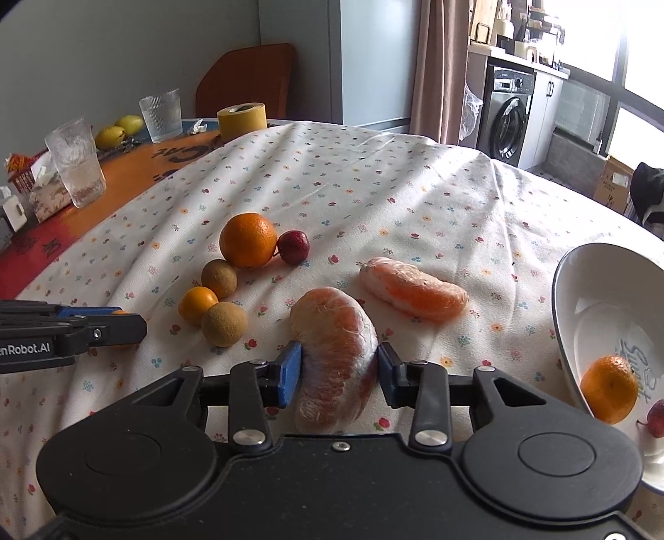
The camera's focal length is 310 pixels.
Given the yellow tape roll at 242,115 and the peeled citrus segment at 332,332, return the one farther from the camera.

yellow tape roll

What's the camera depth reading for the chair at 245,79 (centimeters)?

92.3

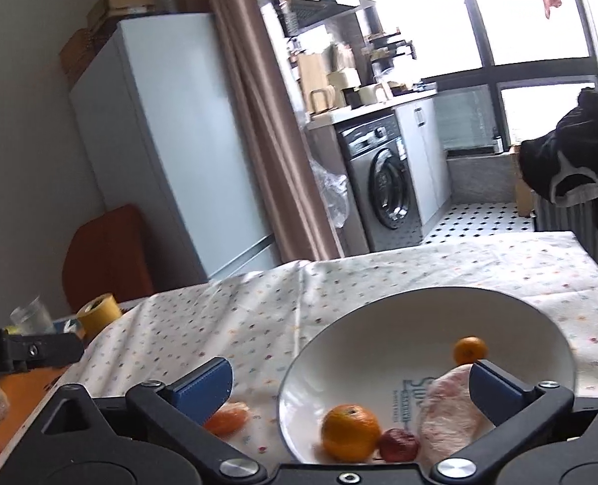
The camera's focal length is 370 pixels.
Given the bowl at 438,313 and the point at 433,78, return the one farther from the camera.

point at 433,78

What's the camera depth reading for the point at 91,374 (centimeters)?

43.6

